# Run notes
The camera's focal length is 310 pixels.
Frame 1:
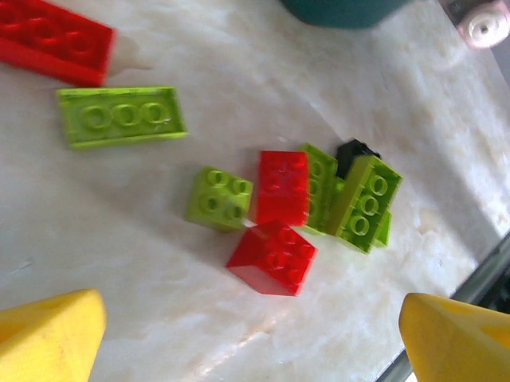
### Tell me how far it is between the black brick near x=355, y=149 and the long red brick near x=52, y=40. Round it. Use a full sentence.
The real-world distance between the black brick near x=355, y=149 and the long red brick near x=52, y=40 is approximately 8 inches.

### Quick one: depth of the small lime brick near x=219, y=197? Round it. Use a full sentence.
The small lime brick near x=219, y=197 appears at a camera distance of 7 inches.

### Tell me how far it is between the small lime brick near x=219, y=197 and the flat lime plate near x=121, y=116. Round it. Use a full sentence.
The direct distance between the small lime brick near x=219, y=197 and the flat lime plate near x=121, y=116 works out to 3 inches.

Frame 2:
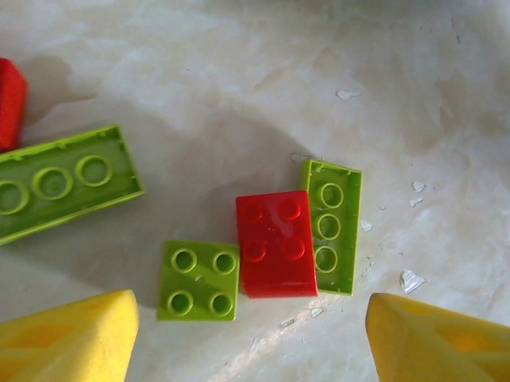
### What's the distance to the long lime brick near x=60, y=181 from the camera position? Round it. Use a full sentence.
The depth of the long lime brick near x=60, y=181 is 5 inches.

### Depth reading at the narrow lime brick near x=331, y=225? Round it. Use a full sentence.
The narrow lime brick near x=331, y=225 is at a depth of 6 inches.

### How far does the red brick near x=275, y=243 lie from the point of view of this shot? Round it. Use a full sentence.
The camera sees the red brick near x=275, y=243 at a depth of 5 inches.

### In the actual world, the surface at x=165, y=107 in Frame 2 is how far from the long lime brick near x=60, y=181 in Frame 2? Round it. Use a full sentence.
In the real scene, the surface at x=165, y=107 in Frame 2 and the long lime brick near x=60, y=181 in Frame 2 are separated by 2 inches, point to point.

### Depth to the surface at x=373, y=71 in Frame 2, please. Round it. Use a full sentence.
The surface at x=373, y=71 in Frame 2 is at a depth of 8 inches.

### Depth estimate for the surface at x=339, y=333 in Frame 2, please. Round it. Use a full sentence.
The surface at x=339, y=333 in Frame 2 sits 6 inches from the camera.

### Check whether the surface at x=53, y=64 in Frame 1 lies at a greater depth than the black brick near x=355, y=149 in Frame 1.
nope

